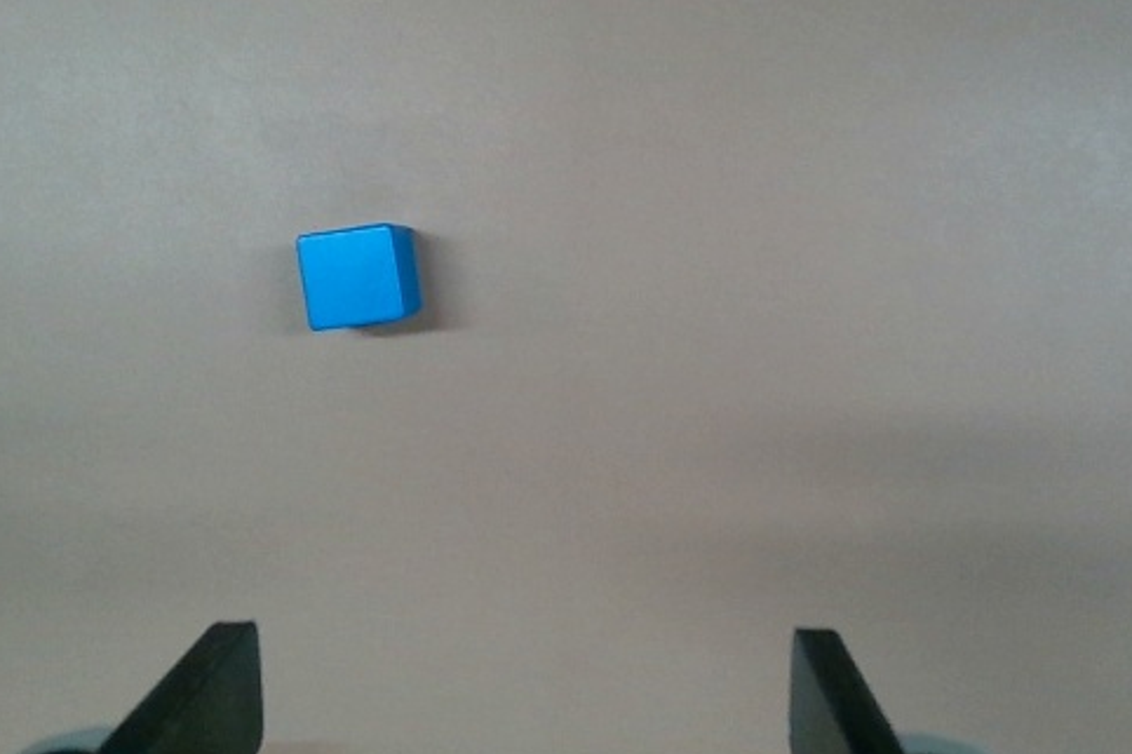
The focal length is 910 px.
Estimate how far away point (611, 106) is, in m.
0.494
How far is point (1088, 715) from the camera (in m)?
0.523
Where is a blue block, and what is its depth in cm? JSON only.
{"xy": [358, 271], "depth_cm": 45.5}
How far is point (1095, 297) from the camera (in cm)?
50.1
